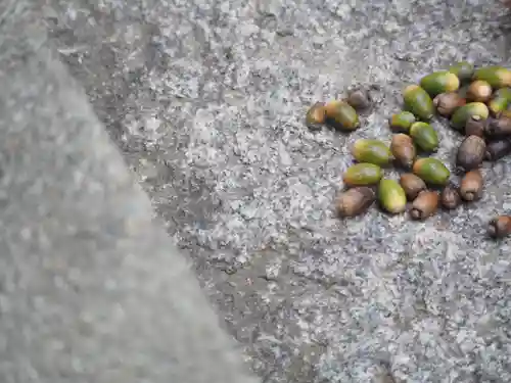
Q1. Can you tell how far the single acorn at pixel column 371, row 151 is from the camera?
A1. 50 cm

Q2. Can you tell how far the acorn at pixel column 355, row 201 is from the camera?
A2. 49 cm

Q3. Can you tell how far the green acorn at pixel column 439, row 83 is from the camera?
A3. 52 cm

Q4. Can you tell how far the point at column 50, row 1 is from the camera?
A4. 56 cm

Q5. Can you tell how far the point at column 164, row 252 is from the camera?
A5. 49 cm

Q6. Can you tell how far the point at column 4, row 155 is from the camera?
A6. 52 cm

